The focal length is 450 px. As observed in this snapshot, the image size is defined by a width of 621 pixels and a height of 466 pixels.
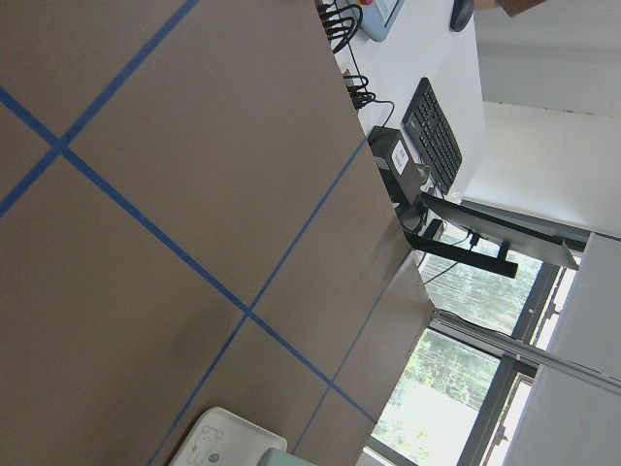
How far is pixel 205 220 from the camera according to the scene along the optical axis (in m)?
0.631

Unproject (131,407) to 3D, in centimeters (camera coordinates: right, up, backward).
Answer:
(-25.1, -24.1, -63.0)

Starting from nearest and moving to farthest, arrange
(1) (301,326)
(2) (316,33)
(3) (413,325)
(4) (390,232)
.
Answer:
(2) (316,33), (1) (301,326), (4) (390,232), (3) (413,325)

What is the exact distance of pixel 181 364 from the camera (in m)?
0.682

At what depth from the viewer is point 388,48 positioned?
1040 millimetres

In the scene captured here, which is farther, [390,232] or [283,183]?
[390,232]

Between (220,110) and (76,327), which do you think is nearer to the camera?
(76,327)

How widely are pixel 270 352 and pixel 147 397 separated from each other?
0.858 feet

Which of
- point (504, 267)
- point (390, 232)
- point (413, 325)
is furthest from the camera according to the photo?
point (413, 325)

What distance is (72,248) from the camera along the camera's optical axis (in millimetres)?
495

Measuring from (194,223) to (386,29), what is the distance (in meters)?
0.640

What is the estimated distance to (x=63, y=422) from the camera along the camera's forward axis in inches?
21.74

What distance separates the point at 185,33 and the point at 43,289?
327mm

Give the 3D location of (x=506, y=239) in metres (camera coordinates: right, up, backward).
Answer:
(0.474, -0.010, -1.088)

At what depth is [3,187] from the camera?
42.4cm

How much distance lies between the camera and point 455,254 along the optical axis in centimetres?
123.1

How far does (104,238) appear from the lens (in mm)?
520

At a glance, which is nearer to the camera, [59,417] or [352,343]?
[59,417]

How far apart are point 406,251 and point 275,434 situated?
1.832ft

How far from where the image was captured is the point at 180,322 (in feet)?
2.145

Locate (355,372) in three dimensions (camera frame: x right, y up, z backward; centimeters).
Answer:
(11.8, -36.1, -118.4)

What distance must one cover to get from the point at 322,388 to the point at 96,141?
2.607ft

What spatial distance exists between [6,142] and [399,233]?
0.881 meters
